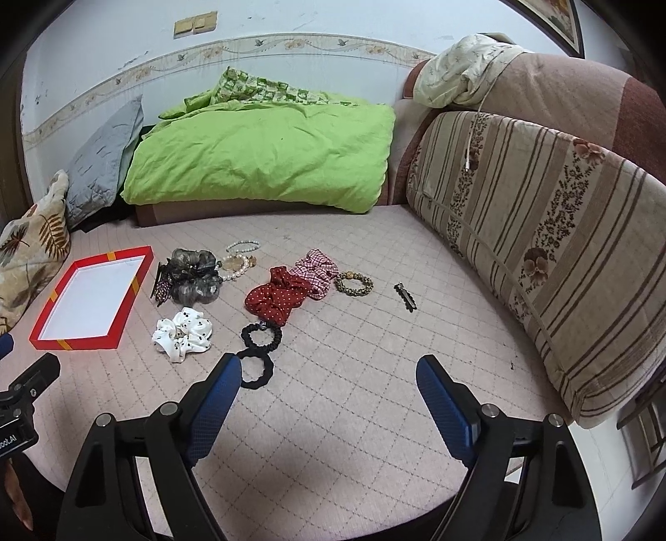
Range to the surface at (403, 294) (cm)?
41.4cm
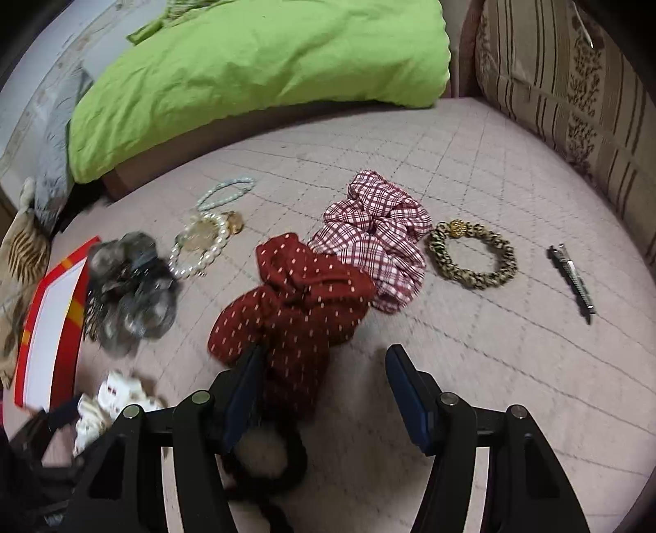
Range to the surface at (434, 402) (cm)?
7.4cm
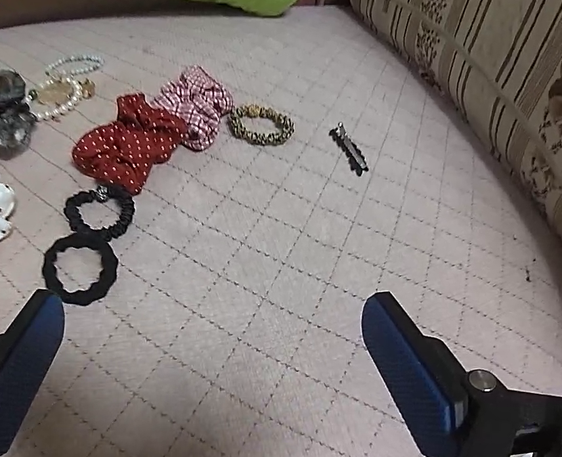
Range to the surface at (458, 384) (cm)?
7.6cm
